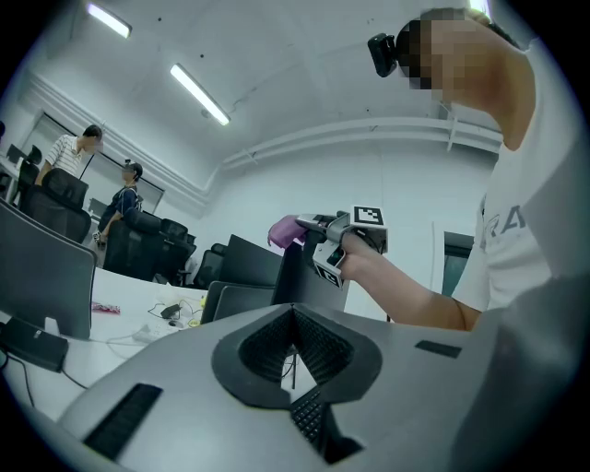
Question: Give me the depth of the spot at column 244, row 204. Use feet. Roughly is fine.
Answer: 8 feet

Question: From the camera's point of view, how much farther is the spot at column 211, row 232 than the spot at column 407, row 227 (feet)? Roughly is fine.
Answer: 5 feet

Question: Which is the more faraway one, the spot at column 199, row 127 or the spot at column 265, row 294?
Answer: the spot at column 199, row 127

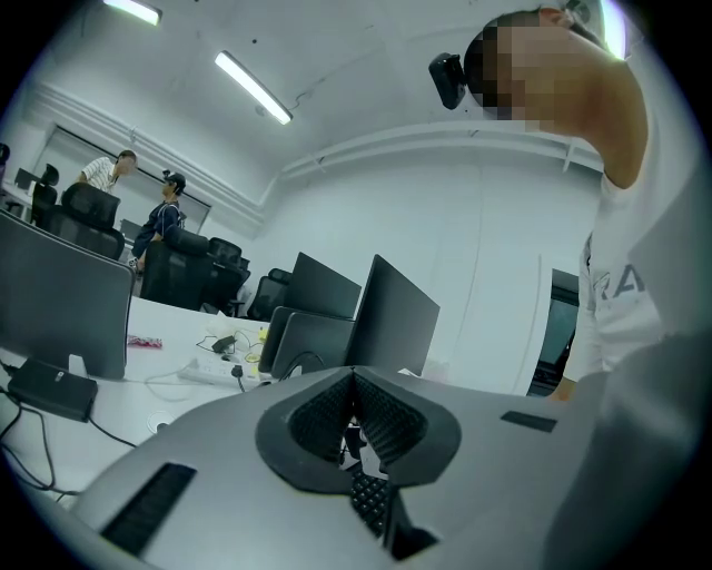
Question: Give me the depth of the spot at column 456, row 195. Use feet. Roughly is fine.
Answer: 4 feet

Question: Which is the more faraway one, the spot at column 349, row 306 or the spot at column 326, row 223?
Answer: the spot at column 326, row 223

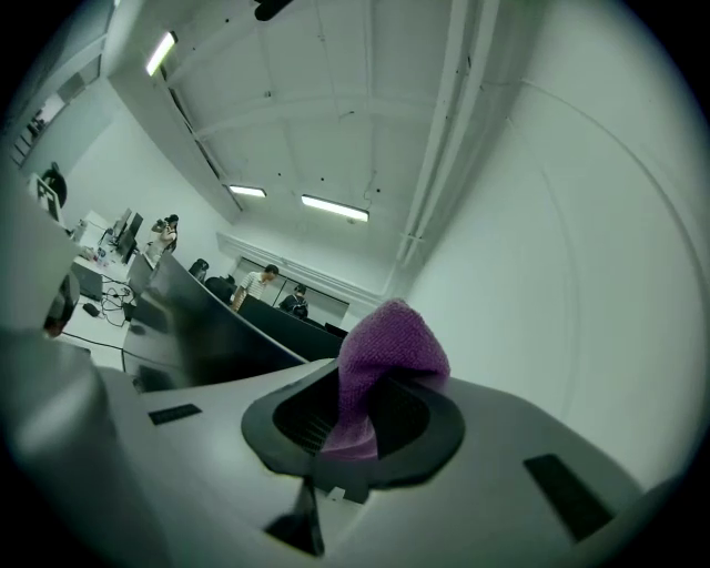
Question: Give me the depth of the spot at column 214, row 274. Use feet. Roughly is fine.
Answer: 14 feet

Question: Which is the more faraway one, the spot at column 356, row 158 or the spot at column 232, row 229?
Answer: the spot at column 232, row 229

